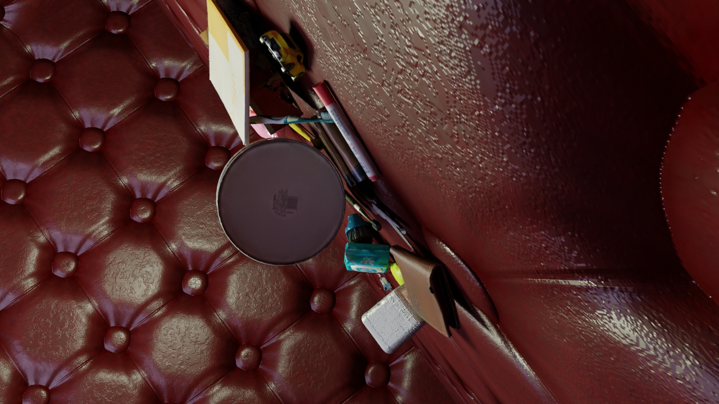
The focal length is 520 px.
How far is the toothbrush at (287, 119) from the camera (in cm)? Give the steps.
Opposite edges: (249, 119), (331, 116)
True span across the view ≈ 11.3 cm
Span in pixels = √((331 − 249)² + (119 − 116)²) = 82 px
Distance from the camera = focal length × true span ÷ span in pixels = 520 × 11.3 ÷ 82 = 71.7 cm
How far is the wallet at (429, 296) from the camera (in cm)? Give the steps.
Opposite edges: (413, 253), (447, 337)
True span across the view ≈ 13.3 cm
Span in pixels = √((447 − 413)² + (337 − 253)²) = 91 px
Distance from the camera = focal length × true span ÷ span in pixels = 520 × 13.3 ÷ 91 = 76.0 cm
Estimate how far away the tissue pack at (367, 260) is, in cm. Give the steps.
Opposite edges: (343, 256), (390, 258)
True span across the view ≈ 9.9 cm
Span in pixels = √((390 − 343)² + (258 − 256)²) = 47 px
Distance from the camera = focal length × true span ÷ span in pixels = 520 × 9.9 ÷ 47 = 109.5 cm
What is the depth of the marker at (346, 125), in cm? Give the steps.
Opposite edges: (318, 83), (377, 179)
True span across the view ≈ 14.1 cm
Span in pixels = √((377 − 318)² + (179 − 83)²) = 113 px
Distance from the camera = focal length × true span ÷ span in pixels = 520 × 14.1 ÷ 113 = 64.9 cm
